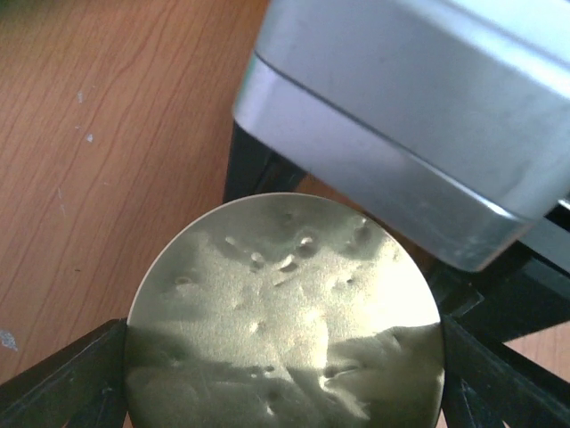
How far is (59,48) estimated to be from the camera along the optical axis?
0.187 meters

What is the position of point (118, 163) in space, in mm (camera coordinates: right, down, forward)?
(-81, -26, 172)

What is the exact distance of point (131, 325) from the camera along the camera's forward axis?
89 mm

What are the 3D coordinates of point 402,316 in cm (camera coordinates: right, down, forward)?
(3.0, 2.5, 8.7)

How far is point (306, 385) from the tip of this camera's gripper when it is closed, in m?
0.014

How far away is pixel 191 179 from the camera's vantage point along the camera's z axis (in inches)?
6.63

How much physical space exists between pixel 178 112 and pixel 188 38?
0.043 metres

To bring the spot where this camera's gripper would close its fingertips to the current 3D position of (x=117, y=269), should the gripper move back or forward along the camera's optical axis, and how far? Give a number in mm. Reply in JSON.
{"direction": "forward", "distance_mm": 66}

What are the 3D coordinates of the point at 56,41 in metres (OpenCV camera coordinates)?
(-0.123, -0.095, 0.188)

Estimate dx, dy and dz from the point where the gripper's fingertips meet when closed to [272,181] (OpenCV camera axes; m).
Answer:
(-0.004, -0.045, 0.018)

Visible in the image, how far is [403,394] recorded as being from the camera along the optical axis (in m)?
0.084

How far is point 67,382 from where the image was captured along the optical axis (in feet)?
0.223

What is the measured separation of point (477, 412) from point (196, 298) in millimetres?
72

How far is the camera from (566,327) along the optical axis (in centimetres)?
14.6

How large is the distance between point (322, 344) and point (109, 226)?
0.407 feet

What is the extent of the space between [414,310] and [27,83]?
0.709 ft

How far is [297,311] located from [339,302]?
0.011m

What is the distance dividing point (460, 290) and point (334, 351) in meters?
0.045

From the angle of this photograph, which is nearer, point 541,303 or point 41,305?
point 541,303

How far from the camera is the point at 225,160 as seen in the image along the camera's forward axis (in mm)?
170

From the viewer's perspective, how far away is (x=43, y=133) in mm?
177

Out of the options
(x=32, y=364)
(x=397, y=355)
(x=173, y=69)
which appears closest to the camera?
(x=397, y=355)

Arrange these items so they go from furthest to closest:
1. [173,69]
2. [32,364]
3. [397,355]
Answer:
[173,69] > [32,364] > [397,355]

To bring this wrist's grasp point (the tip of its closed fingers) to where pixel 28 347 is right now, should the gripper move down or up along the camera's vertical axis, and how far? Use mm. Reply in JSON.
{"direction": "down", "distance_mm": 25}

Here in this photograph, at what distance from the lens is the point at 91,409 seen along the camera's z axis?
80mm

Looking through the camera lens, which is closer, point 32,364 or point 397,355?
point 397,355
